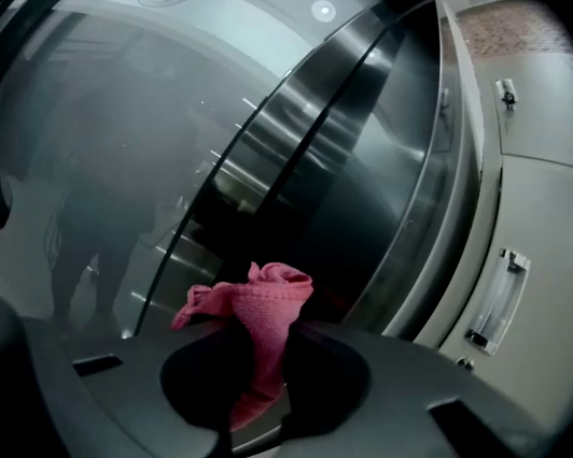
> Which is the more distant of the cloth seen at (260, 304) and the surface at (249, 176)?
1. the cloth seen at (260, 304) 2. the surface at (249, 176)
2
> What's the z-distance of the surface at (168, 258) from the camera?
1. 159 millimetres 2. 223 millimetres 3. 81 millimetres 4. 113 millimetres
2
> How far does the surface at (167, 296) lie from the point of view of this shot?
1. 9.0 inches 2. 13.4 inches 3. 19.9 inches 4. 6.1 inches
1
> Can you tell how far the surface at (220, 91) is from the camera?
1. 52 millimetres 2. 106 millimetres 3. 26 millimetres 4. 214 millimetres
4
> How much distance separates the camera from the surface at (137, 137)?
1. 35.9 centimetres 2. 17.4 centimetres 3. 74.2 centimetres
2
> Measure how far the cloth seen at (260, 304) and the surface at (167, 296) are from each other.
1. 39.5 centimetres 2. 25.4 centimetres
2
